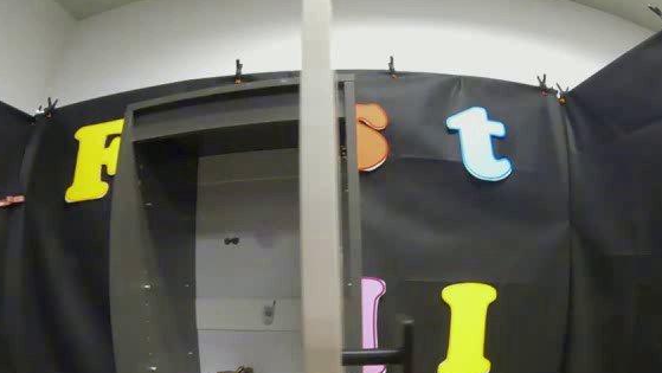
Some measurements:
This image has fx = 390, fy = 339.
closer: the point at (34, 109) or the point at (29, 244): The point at (29, 244).
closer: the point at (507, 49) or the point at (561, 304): The point at (561, 304).
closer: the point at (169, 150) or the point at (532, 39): The point at (169, 150).
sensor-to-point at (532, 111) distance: 1043 millimeters.
